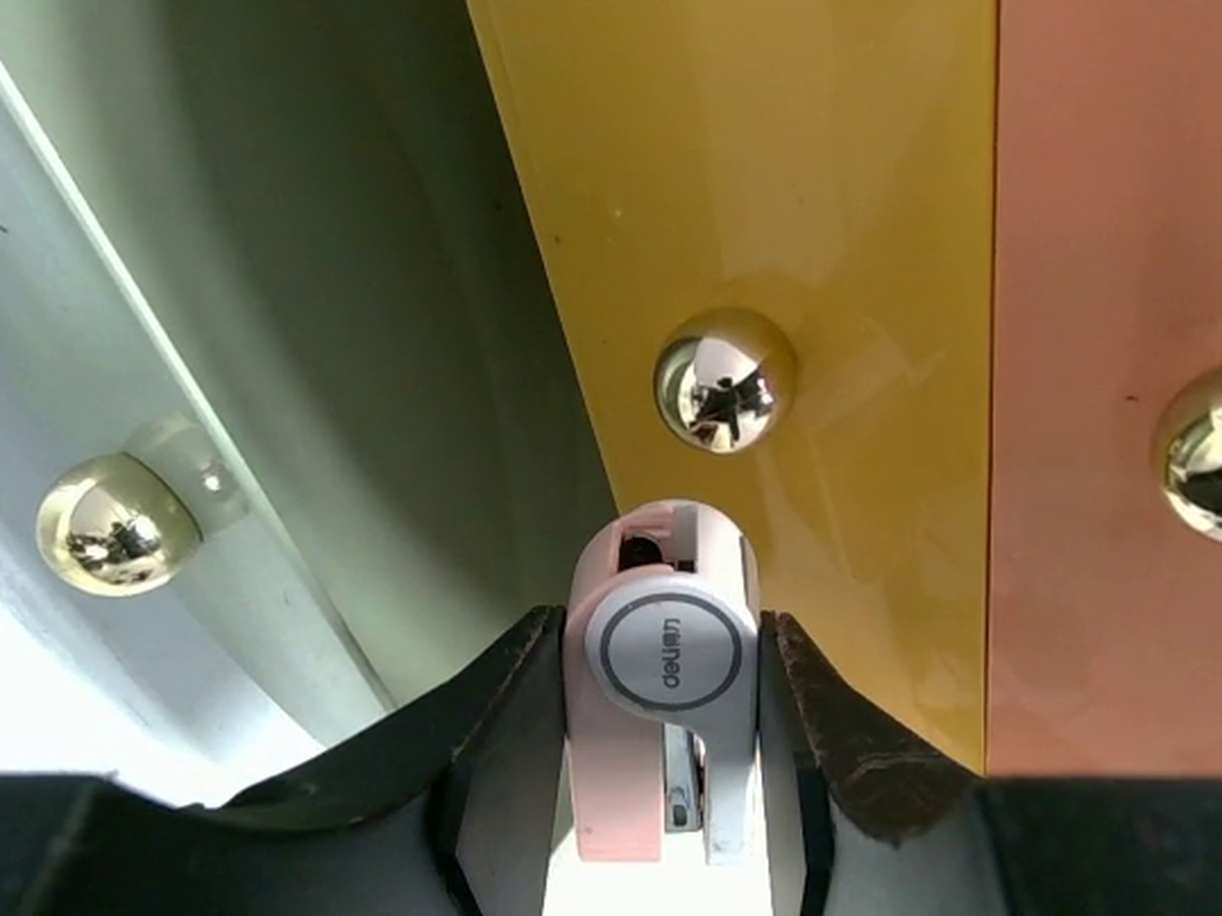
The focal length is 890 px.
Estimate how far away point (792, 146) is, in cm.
11.5
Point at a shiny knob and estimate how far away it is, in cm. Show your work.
Pixel: (114, 533)
Opposite edges: (60, 478), (163, 581)
Span in pixels = sqrt((163 - 60)^2 + (581 - 478)^2) = 146 px
Real span: about 2.2 cm
Depth = focal length * real span / span in pixels = 890 * 2.2 / 146 = 13.4 cm
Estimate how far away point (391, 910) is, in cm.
6.3
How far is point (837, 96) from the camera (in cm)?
10.7
